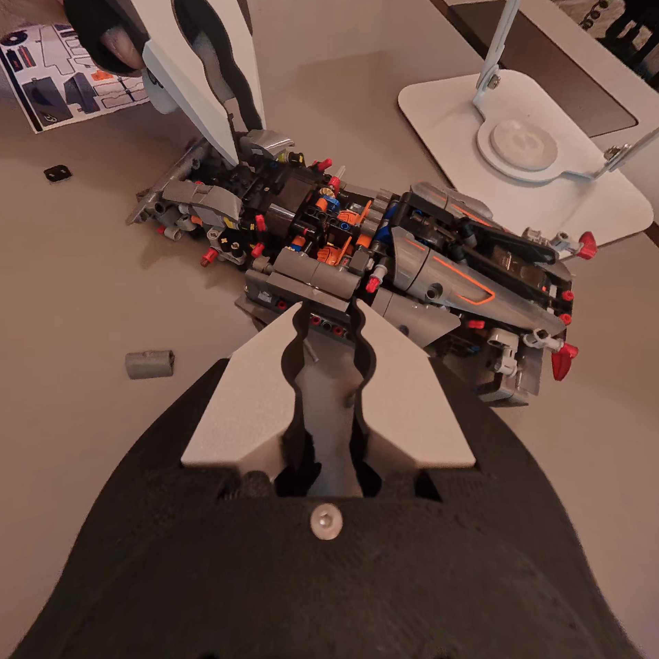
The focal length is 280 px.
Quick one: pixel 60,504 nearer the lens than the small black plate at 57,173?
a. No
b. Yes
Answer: b. Yes
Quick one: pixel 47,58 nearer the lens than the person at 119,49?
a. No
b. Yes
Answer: a. No
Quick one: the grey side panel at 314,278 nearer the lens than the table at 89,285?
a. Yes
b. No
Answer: a. Yes
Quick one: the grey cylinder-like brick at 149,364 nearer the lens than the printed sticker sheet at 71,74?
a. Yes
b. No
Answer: a. Yes
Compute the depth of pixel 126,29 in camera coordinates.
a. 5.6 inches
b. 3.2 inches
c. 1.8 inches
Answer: a. 5.6 inches
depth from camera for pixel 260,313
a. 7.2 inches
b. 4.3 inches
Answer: a. 7.2 inches
